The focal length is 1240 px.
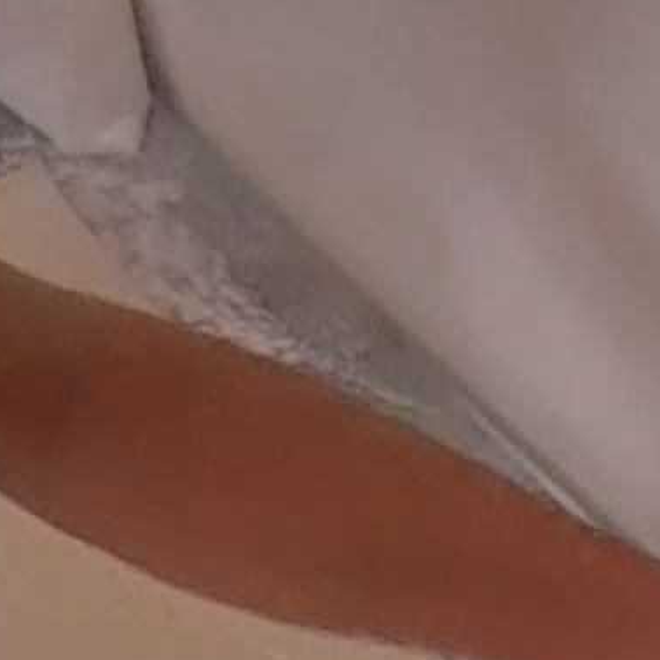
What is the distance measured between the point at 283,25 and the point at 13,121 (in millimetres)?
260

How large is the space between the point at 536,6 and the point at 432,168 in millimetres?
157

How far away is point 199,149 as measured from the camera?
2.703 feet

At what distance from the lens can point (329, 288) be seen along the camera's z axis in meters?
0.746

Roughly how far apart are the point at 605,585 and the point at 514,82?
0.201m

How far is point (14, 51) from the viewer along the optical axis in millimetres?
840

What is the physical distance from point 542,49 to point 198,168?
1.312 ft

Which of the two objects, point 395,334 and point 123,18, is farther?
point 123,18

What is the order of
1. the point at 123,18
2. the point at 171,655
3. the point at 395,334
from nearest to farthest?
the point at 171,655 < the point at 395,334 < the point at 123,18

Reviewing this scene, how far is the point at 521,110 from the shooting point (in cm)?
48.2

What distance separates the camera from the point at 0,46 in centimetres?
83.1

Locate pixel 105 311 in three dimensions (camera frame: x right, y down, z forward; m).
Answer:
(-0.068, -0.007, 0.397)

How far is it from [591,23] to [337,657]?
28.3 cm

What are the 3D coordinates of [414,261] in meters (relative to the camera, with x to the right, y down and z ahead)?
(0.043, -0.035, 0.636)

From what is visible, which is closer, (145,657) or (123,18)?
(145,657)

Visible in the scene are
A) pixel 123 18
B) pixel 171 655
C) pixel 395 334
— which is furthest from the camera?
pixel 123 18

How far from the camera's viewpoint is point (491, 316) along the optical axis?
58.9cm

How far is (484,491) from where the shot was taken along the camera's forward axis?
380 mm

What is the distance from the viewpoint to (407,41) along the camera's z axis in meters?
0.544

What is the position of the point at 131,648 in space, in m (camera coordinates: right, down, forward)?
(-0.080, 0.130, 0.548)

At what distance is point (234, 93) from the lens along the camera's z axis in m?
0.773

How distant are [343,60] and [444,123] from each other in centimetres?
9.7
